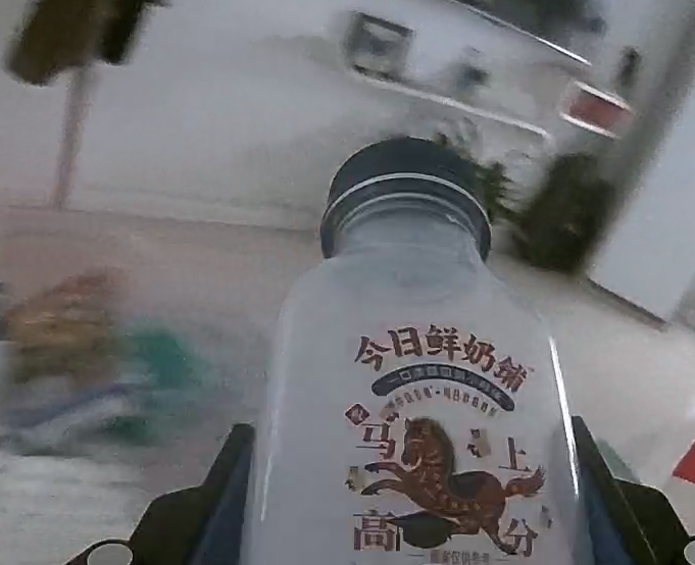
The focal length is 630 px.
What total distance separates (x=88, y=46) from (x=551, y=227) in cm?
191.0

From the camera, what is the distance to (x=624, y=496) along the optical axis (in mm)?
89

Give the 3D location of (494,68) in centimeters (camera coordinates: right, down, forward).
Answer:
(49.4, -73.5, 202.7)

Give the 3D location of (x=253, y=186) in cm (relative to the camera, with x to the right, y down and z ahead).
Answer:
(-29.1, -29.5, 190.8)

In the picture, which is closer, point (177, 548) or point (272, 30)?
point (177, 548)

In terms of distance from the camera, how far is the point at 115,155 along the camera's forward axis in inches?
65.29

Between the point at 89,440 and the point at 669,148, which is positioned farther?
the point at 669,148

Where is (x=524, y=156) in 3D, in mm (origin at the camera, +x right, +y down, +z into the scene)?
(667, -482, 2296)

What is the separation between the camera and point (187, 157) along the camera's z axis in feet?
5.771

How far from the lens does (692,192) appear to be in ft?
7.473

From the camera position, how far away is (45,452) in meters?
0.227

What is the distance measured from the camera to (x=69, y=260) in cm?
32.9

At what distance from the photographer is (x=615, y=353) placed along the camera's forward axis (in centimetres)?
216.4

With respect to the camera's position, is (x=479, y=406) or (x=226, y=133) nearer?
(x=479, y=406)

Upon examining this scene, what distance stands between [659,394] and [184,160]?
1.776m

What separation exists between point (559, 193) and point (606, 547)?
250.5 cm

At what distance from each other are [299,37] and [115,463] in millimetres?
1634

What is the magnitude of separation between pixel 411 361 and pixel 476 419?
0.047ft

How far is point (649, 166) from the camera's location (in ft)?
7.549

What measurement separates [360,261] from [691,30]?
280.7 cm

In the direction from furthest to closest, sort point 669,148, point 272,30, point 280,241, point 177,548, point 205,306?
point 669,148
point 280,241
point 272,30
point 205,306
point 177,548

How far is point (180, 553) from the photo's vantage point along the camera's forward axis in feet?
0.256

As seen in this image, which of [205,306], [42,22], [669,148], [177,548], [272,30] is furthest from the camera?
[669,148]
